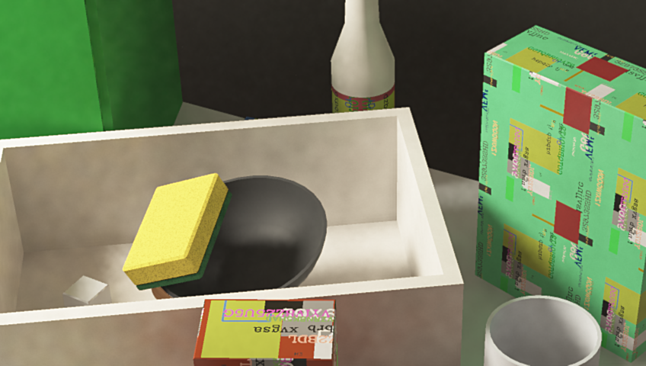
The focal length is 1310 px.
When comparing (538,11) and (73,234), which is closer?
(73,234)

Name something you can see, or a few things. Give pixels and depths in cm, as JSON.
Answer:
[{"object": "sponge", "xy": [177, 232], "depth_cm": 105.9}]

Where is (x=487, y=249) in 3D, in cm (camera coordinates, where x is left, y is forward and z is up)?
(-14.6, 115.6, -5.9)

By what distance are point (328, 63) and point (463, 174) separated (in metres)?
0.22

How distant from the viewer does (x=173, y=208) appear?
108.9 centimetres

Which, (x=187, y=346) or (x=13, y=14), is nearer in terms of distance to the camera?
(x=187, y=346)

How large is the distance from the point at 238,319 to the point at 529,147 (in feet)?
1.00

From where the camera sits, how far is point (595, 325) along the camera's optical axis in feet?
3.27

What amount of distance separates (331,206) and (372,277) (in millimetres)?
90

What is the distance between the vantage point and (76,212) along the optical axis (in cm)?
121.0

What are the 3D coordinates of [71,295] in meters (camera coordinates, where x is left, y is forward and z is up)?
(0.216, 1.128, -0.097)

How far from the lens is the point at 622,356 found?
1085mm

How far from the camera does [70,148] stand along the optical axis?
1171 millimetres

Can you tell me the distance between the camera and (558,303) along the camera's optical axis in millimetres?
1025

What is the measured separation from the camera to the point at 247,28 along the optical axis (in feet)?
5.56

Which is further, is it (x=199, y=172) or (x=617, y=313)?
(x=199, y=172)

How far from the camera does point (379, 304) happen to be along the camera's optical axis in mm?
988

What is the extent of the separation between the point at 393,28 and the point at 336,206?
40.9cm
